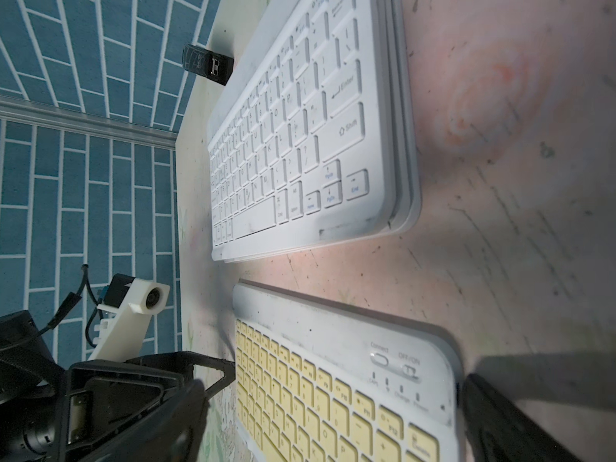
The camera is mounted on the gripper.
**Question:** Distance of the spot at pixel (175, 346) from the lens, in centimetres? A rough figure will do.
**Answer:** 63

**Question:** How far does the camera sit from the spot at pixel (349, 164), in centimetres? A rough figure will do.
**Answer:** 11

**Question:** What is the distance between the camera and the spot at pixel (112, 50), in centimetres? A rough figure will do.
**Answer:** 47

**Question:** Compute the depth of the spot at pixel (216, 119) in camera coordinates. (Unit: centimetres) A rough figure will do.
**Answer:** 28

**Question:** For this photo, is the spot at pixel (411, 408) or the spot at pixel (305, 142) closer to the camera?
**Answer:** spot at pixel (411, 408)

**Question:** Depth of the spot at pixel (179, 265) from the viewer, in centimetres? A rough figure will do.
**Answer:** 63

